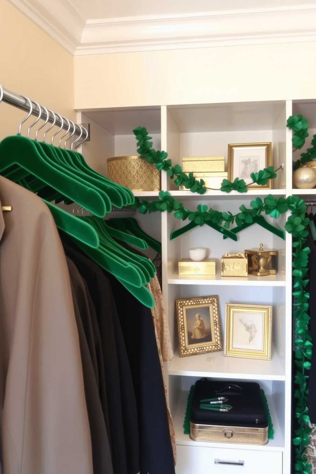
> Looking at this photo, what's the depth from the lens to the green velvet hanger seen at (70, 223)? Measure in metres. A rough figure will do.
1.87
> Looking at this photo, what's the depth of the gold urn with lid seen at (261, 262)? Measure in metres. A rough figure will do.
2.91
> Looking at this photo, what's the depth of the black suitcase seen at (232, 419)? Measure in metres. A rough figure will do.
2.77
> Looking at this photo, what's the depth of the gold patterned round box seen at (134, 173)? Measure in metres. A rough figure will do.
2.77
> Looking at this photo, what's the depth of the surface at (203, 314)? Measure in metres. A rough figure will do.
3.11
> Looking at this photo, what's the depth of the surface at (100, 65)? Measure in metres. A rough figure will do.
2.73
